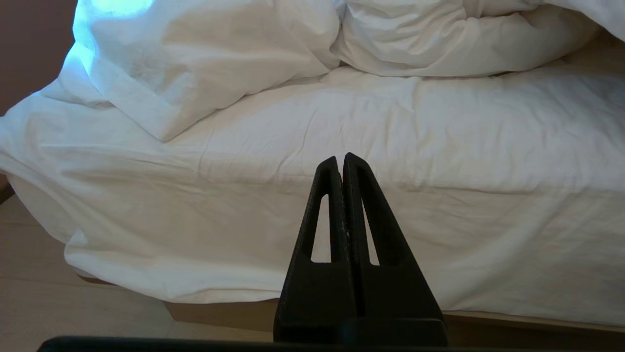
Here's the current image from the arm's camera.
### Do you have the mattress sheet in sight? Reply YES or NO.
YES

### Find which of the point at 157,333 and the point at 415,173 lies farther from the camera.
Depth comparison of the point at 157,333 and the point at 415,173: the farther is the point at 157,333.

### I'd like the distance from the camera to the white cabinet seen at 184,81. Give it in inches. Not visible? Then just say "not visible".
not visible

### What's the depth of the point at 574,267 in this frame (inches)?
The image puts the point at 574,267 at a depth of 16.1 inches.

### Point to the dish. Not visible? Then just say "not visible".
not visible

